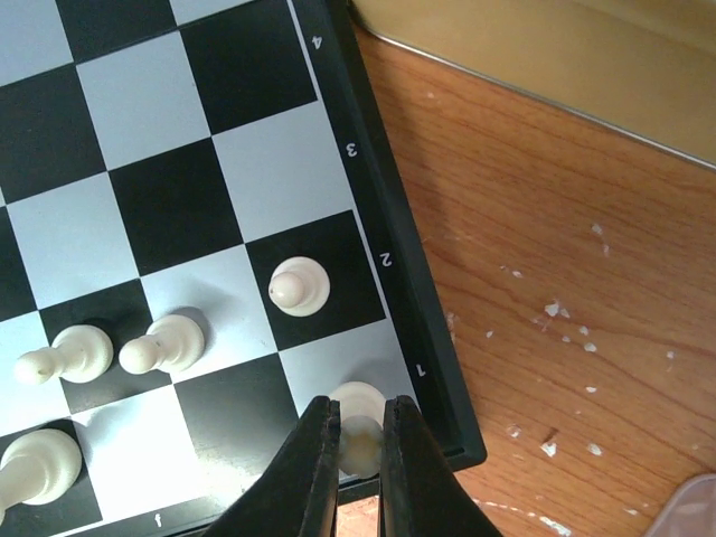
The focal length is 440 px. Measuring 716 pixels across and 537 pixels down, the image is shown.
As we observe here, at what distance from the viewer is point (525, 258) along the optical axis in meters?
0.14

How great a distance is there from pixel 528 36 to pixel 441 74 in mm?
34

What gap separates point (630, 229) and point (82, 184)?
0.534ft

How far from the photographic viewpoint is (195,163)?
0.12 metres

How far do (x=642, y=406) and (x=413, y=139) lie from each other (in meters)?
0.11

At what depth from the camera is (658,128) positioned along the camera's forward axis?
0.397 ft

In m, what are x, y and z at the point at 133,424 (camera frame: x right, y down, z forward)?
(-0.063, 0.045, 0.123)

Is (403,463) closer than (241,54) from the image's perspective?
Yes

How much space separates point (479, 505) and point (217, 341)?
0.312 ft

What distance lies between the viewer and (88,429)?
124 millimetres

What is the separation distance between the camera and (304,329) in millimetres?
121

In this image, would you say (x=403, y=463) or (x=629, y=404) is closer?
(x=403, y=463)

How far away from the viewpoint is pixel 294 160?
121mm

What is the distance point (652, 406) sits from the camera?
0.436ft

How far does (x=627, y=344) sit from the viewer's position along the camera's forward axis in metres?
0.13

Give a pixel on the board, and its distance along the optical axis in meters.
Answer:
[147,101], 0.123 meters

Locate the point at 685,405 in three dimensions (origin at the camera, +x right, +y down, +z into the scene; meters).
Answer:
(0.100, 0.043, 0.133)
